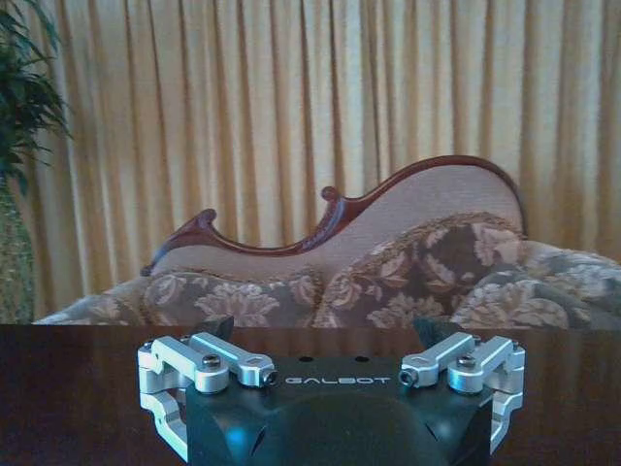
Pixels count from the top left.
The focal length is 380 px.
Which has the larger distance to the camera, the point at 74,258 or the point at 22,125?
the point at 74,258

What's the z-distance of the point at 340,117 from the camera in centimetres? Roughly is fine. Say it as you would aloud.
two hundred six centimetres

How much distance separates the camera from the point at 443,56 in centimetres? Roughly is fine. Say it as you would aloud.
two hundred centimetres

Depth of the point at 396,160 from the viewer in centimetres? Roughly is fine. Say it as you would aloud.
two hundred ten centimetres

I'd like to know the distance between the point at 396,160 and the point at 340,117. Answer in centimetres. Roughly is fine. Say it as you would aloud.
thirty-nine centimetres

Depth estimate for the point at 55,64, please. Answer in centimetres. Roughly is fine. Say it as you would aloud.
two hundred nineteen centimetres

